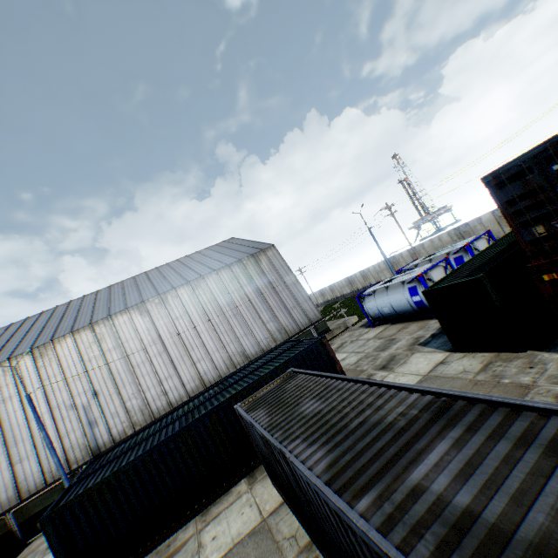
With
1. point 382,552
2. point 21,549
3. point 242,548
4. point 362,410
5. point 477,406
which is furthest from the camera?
point 21,549

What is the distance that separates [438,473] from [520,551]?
1.09 meters

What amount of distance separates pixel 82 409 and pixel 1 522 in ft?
23.3

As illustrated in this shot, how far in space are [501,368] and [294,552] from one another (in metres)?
8.50

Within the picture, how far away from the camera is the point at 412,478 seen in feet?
11.2

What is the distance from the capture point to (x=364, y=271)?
4644 cm

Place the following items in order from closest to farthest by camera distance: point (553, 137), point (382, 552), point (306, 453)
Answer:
point (382, 552), point (306, 453), point (553, 137)

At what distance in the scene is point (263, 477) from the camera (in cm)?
1053

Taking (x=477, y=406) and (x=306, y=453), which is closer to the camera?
(x=477, y=406)

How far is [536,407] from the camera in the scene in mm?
3365

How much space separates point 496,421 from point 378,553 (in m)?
2.15

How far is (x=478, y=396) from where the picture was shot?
4.03 meters

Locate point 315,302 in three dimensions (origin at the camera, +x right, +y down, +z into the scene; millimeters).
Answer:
(8422, 5378, 64938)

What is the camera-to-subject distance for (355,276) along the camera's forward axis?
48906 millimetres

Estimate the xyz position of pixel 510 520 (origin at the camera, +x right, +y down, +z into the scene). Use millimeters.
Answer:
(2061, 2154, 2484)

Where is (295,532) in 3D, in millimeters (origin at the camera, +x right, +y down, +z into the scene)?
(427, 6699, 7379)

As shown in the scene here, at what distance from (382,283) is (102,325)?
930 inches

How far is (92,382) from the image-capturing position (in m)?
22.0

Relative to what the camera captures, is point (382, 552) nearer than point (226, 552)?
Yes

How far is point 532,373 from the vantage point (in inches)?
335

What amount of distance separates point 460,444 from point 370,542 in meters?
1.63

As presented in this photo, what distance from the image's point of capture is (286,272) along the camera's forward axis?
30016 millimetres

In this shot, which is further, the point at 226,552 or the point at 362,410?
the point at 226,552
